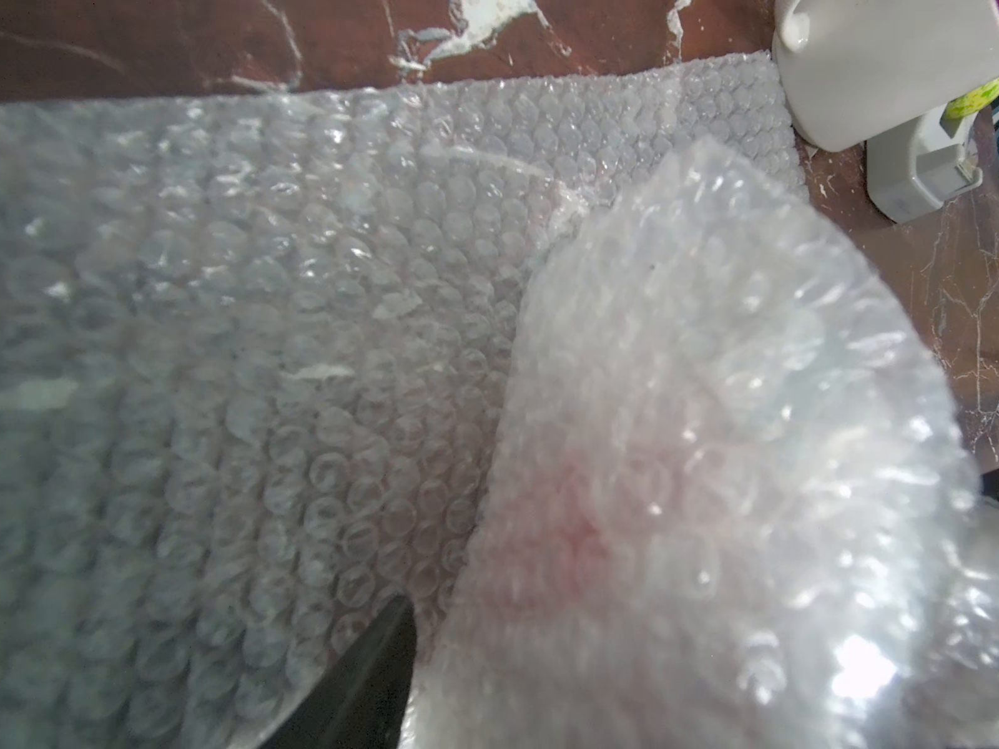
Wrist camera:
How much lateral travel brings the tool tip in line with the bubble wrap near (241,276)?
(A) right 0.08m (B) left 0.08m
B
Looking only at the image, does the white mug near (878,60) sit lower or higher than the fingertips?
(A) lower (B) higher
B
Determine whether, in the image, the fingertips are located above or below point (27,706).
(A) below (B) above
B
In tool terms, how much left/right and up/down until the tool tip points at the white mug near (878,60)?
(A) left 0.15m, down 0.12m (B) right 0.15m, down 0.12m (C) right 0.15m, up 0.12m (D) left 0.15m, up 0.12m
C
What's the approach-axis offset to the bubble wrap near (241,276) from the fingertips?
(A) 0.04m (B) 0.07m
A
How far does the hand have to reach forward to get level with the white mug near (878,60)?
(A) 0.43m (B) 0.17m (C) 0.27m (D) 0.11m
B
